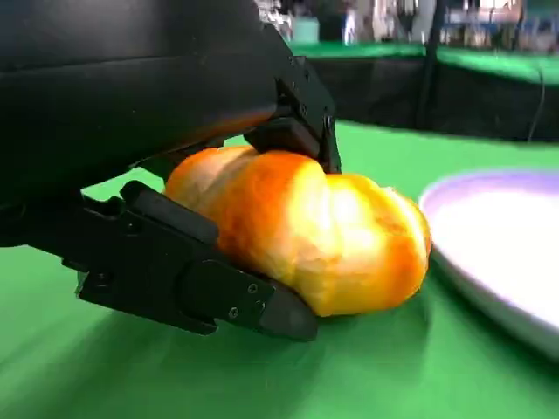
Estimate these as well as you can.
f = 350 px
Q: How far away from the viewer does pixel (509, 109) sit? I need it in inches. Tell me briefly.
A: Pixel (509, 109) is at a depth of 27.9 inches.
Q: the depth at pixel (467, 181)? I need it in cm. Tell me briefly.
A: From the lens, pixel (467, 181) is about 23.5 centimetres away.
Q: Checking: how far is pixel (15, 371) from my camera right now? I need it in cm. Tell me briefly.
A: The z-distance from the camera to pixel (15, 371) is 11.7 centimetres.
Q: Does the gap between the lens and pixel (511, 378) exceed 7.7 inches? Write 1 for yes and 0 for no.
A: 0
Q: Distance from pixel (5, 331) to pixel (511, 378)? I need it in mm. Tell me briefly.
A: From pixel (511, 378) to pixel (5, 331) it is 190 millimetres.
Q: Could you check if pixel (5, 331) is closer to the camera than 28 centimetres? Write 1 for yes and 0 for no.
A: 1
